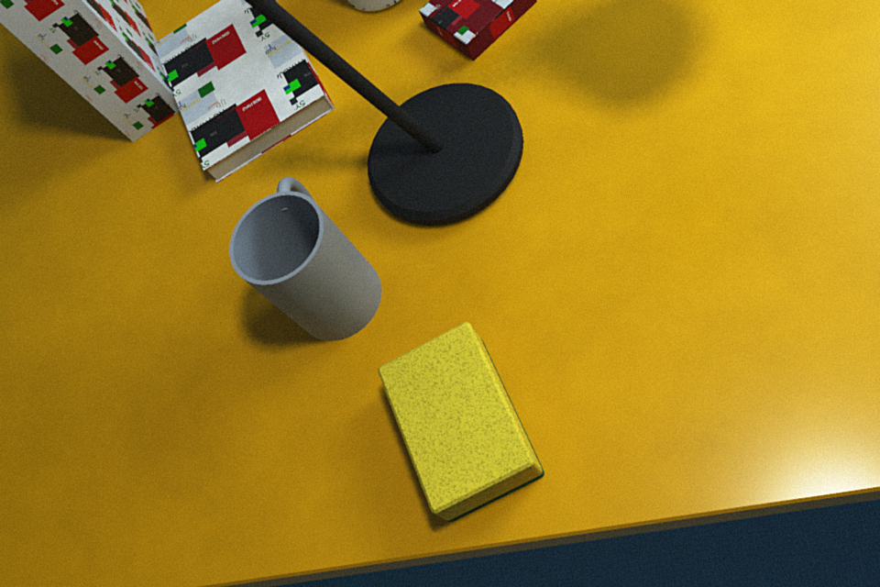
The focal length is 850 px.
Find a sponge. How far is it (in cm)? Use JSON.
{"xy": [458, 424], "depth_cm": 55.4}
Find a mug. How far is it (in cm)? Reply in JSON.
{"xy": [323, 282], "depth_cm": 58.4}
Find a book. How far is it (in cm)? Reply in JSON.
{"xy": [239, 84], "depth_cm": 77.4}
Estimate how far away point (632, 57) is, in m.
0.67
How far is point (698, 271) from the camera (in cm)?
58.2
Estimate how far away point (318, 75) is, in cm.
77.7
